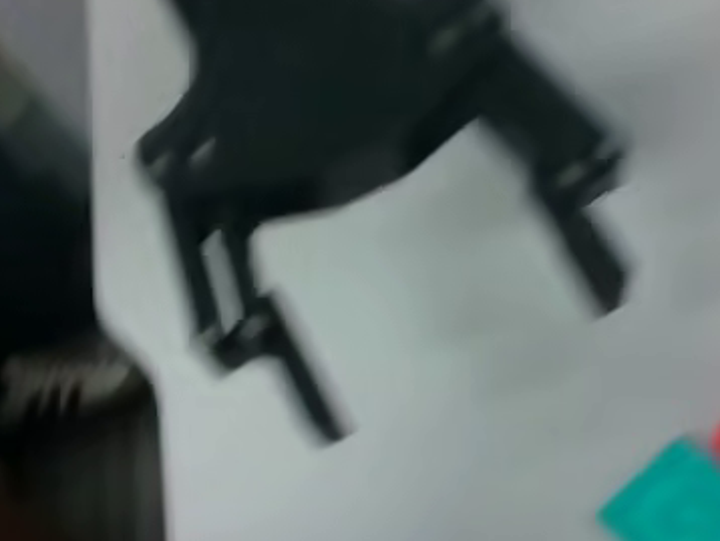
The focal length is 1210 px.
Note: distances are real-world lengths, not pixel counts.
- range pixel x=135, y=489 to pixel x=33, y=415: 0.17 metres
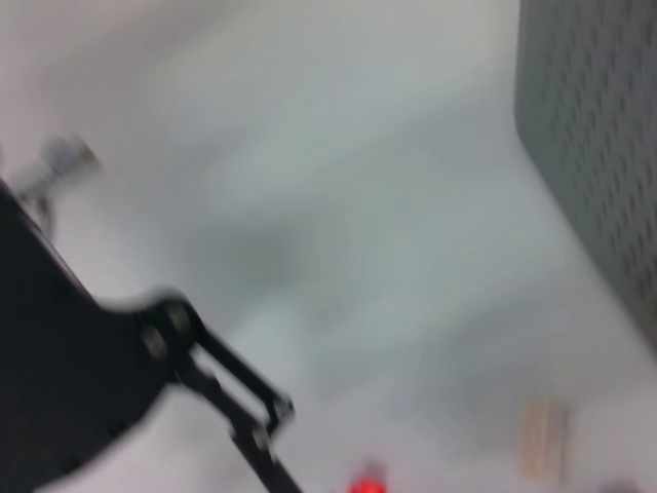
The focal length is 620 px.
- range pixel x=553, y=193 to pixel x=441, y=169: 0.06 metres
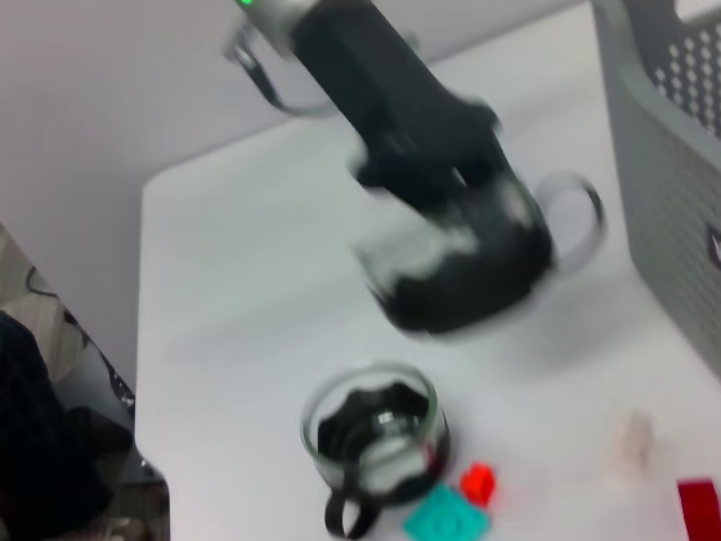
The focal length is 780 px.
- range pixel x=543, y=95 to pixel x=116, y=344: 0.58 metres
